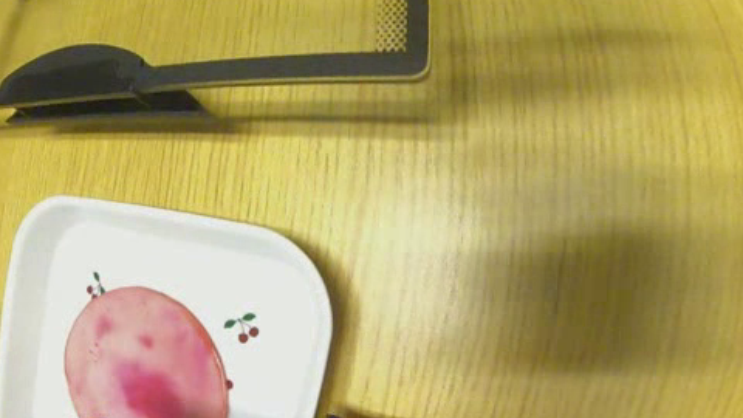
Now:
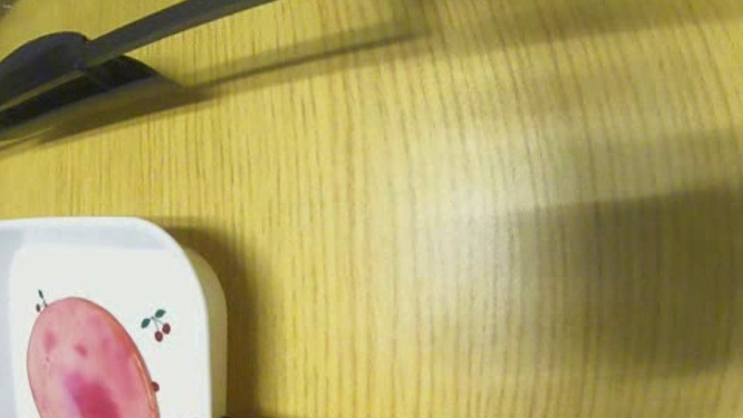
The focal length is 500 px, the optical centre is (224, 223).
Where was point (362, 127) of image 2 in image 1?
[378, 193]
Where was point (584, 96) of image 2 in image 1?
[571, 202]
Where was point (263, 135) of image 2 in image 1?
[285, 178]
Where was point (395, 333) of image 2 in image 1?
[368, 368]
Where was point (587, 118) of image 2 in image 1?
[568, 220]
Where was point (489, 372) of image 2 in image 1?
[440, 410]
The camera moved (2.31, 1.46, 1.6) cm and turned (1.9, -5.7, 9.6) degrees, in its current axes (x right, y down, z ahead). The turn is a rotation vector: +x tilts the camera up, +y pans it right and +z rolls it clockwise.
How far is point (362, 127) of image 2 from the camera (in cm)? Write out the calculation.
Match in image 1: (378, 193)
Lens distortion: too large to triangulate
Depth by eye ≈ 13.4 cm
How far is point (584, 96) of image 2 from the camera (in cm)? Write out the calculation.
Match in image 1: (571, 202)
Lens distortion: too large to triangulate
Depth by eye ≈ 9.5 cm
